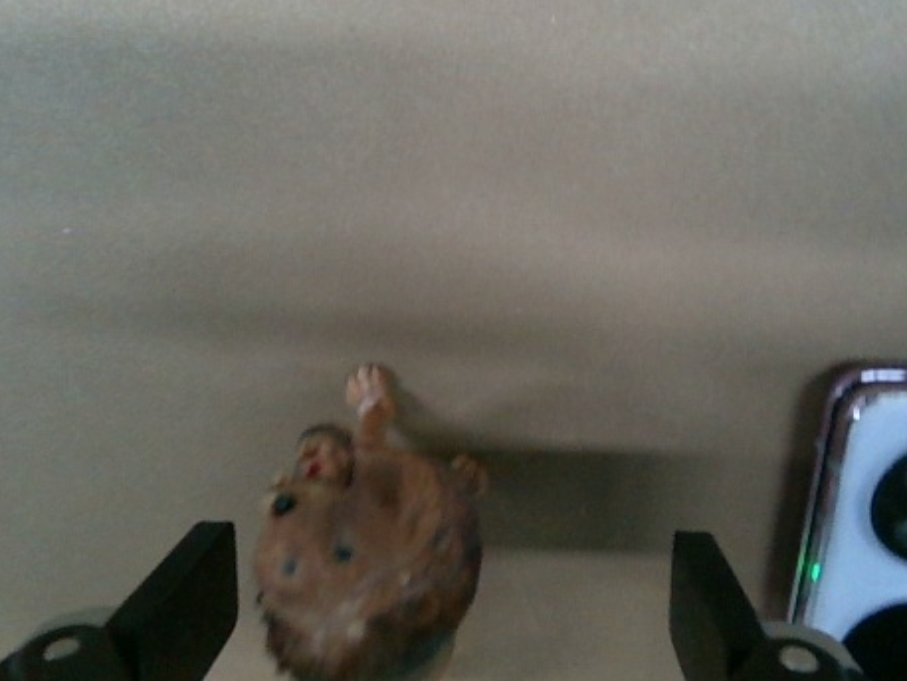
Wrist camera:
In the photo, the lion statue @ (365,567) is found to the left of the gripper.
